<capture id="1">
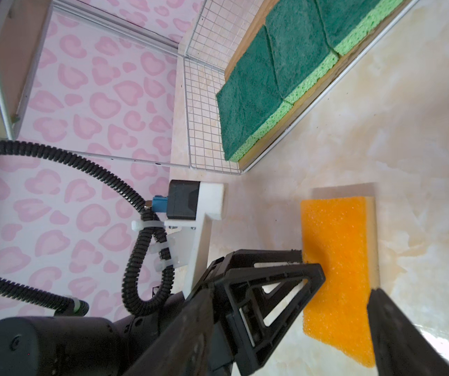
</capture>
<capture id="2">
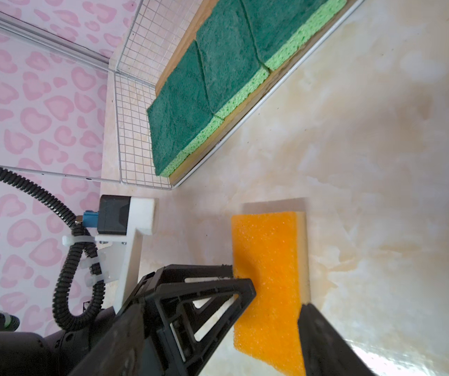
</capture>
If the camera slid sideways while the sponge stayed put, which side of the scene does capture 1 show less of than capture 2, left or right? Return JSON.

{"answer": "right"}

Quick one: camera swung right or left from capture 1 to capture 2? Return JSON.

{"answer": "right"}

